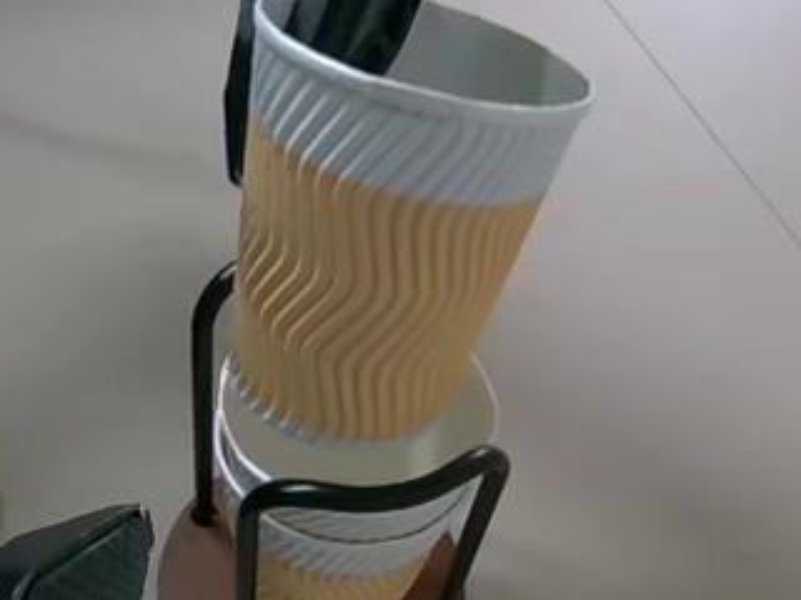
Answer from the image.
Prompt: Do you know how wide the top paper cup at 396,186 is (metres)? Roughly is fine. Answer in JSON.
Response: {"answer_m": 0.06}

Prompt: What would a ruler say the top paper cup at 396,186 is, lengthwise (metres)? Roughly is fine. Answer in JSON.
Response: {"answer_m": 0.10}

